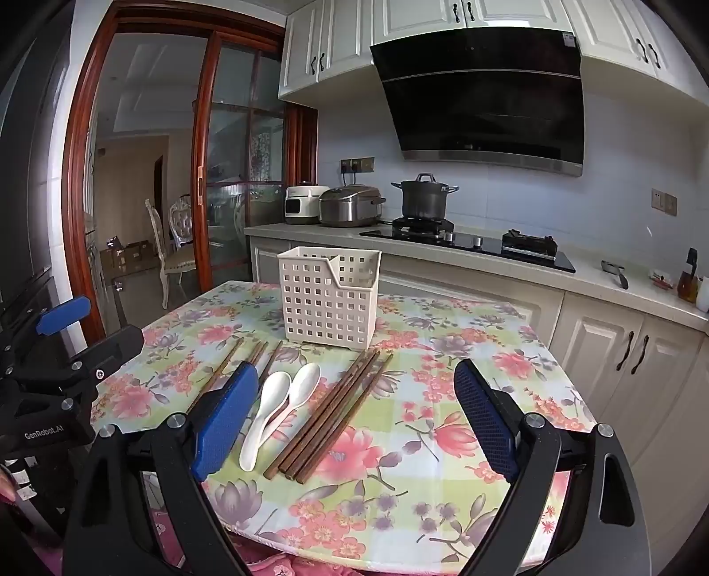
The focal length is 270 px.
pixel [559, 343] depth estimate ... 0.640 m
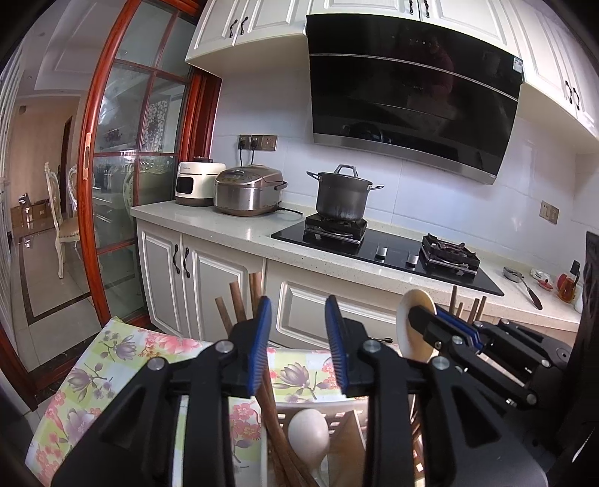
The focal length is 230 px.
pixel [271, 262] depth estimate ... 0.696 m
